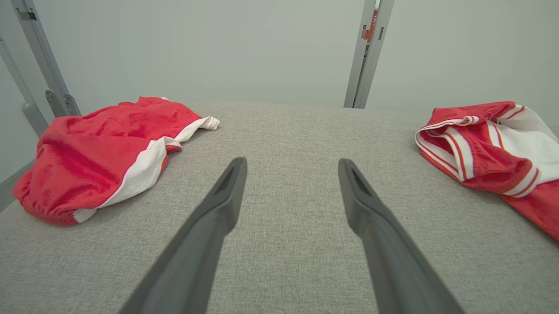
Question: Is the surface at [224, 278] nearer than 10 inches to the camera or not?
A) No B) Yes
Answer: B

Question: From this vantage point, how far off is the surface at [255, 196]?
A) 5 inches B) 7 inches C) 10 inches
Answer: C

Question: Which one is closer to the lens, the surface at [510, 258] or the surface at [80, 49], in this image?
A) the surface at [80, 49] B) the surface at [510, 258]
Answer: B

Question: Tell me: the surface at [254, 19] or the surface at [424, 287], which is nearer the camera?
A) the surface at [254, 19] B) the surface at [424, 287]
Answer: B

Question: What's the camera depth reading for the surface at [205, 158]?
A) 17 inches B) 25 inches C) 37 inches D) 12 inches
Answer: D

Question: Distance from the surface at [205, 158] to the surface at [254, 19]?
A) 13 inches B) 21 inches C) 9 inches
Answer: B

